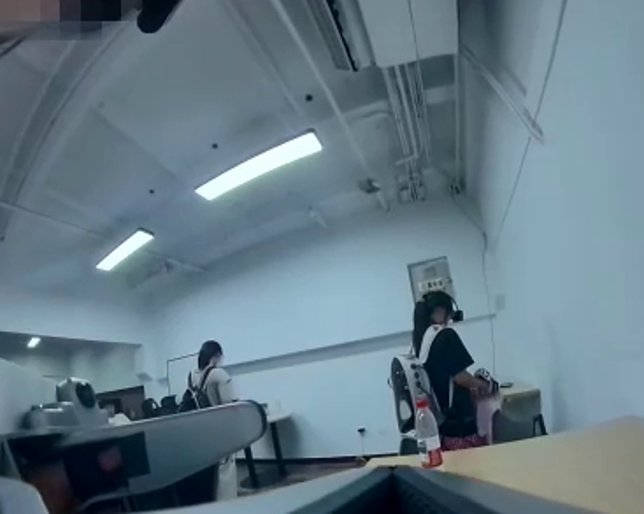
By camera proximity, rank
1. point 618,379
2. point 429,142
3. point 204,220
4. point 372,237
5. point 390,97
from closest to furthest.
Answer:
point 618,379, point 390,97, point 429,142, point 372,237, point 204,220

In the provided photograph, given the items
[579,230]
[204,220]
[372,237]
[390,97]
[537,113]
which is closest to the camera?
[579,230]

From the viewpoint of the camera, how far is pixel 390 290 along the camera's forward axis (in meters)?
3.027

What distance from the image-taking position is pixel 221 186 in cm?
255.1

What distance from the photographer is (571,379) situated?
94.7 cm

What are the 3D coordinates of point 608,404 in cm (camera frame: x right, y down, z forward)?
(122.4, 56.8, 59.4)

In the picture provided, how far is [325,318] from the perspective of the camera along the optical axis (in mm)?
3277

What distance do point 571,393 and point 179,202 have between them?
427.3cm

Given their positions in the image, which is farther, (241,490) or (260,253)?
(260,253)

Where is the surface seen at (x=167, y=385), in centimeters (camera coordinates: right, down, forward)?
(-276.9, 199.0, 411.6)

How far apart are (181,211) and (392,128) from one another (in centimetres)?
274.4

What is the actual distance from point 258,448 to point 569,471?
3.792 metres

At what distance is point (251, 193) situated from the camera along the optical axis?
347.7 centimetres

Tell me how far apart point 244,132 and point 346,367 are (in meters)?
2.805

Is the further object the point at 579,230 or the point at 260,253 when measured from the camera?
the point at 260,253

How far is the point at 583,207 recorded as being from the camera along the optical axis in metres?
0.804

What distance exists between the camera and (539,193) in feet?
3.977

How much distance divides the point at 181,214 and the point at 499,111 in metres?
3.691

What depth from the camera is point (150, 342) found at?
4.707 metres

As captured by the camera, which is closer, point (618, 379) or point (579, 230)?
point (618, 379)

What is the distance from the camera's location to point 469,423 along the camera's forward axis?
107.0 cm

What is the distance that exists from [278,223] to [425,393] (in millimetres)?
2984

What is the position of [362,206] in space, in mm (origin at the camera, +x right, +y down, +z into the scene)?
(497, -661, 3467)
